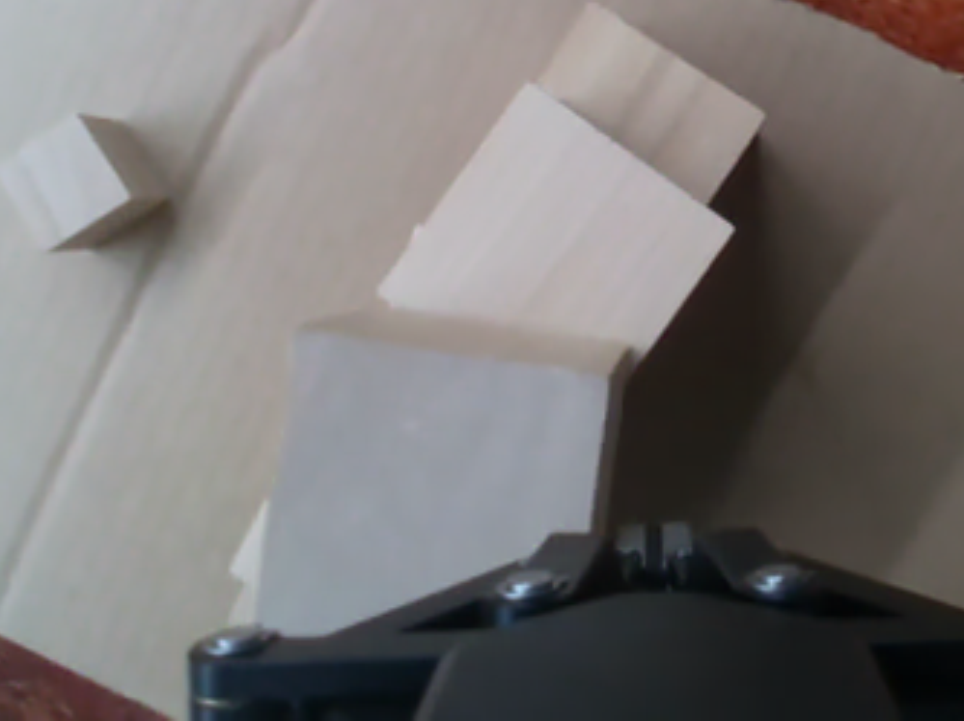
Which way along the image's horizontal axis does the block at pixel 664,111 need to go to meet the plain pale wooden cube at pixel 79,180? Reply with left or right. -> Left.
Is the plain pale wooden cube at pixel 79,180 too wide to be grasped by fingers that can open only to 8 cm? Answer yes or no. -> No.
